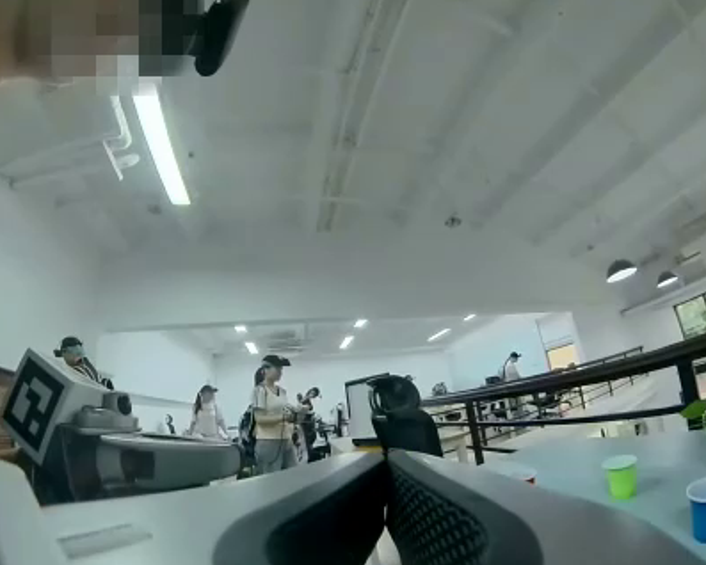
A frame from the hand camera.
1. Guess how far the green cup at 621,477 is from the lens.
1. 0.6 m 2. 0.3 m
2
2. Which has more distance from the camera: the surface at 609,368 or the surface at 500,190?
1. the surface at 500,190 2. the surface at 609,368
1
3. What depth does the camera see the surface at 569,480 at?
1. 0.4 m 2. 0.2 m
1
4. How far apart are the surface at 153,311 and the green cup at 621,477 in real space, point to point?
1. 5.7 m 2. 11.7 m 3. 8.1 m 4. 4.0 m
4
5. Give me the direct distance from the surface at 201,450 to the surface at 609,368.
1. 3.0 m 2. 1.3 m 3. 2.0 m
2
